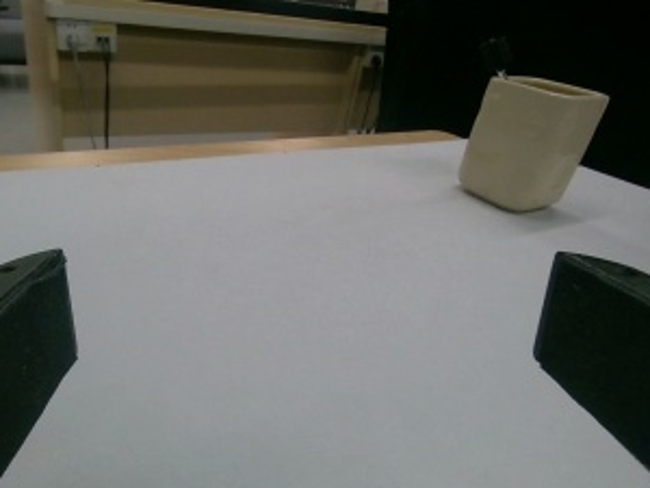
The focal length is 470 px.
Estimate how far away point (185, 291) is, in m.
0.270
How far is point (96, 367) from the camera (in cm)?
21.1
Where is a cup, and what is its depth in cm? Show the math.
Location: (531, 139)
Edges: (476, 122), (579, 161)
Span in pixels = √((579 - 476)² + (161 - 122)²) = 110 px
Physical span ≈ 9.7 cm
Distance = focal length · physical span / span in pixels = 470 · 9.7 / 110 = 41.4 cm
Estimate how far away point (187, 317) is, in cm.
25.0
